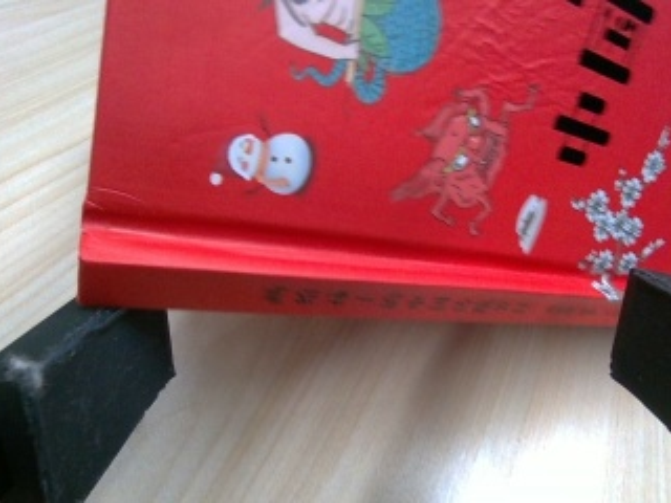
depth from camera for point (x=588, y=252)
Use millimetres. 108 millimetres, roughly.
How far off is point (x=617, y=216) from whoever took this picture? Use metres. Roughly 0.113 metres.
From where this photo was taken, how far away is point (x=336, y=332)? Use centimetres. 17.3 centimetres, roughly.
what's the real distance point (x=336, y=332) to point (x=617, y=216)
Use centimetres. approx 10.1 centimetres
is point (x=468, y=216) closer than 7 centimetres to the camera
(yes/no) no
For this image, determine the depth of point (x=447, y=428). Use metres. Close to 0.153 metres.
